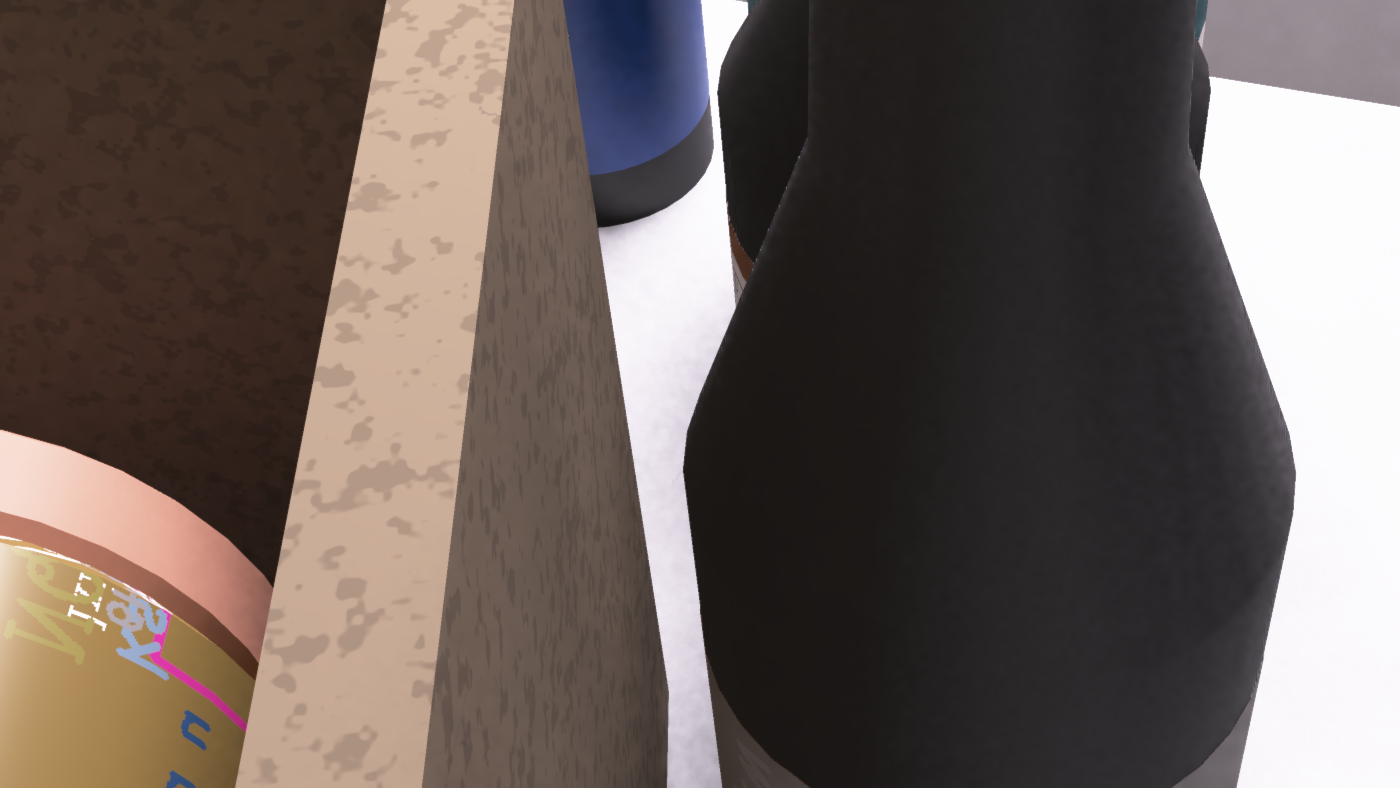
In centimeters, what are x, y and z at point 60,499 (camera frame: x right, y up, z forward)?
(-6.9, -1.1, 21.8)

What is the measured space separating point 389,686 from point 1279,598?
0.24 meters

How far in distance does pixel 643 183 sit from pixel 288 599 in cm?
28.5

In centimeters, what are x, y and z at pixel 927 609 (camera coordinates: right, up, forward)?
(2.0, -1.9, 17.6)

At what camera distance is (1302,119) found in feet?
1.45

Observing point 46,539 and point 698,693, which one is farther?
point 698,693

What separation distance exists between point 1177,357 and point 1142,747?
0.04m

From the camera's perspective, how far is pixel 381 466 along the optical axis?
0.526 feet

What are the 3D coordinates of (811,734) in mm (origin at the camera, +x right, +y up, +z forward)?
(11, -33, 193)

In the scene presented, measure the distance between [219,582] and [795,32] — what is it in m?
0.10

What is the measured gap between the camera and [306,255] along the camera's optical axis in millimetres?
258

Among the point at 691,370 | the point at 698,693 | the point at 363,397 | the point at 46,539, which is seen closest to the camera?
the point at 363,397

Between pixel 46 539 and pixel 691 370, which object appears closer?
pixel 46 539

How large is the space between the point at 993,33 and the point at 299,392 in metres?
0.15

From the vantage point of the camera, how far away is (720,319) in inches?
16.26

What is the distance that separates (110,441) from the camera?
0.28 meters

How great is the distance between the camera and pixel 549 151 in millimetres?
225

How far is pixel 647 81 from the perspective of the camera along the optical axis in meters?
0.41

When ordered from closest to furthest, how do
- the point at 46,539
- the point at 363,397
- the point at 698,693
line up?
the point at 363,397
the point at 46,539
the point at 698,693

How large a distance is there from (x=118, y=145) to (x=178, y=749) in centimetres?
7.9

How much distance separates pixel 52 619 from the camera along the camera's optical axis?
0.666 ft

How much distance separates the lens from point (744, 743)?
20.8 centimetres
